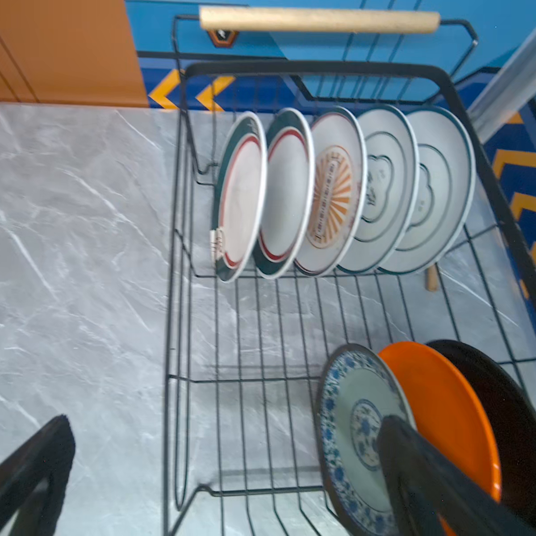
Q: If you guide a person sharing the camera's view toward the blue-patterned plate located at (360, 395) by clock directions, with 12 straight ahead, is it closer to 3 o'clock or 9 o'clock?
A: 3 o'clock
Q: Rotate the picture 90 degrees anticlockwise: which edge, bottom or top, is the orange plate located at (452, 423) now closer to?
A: top
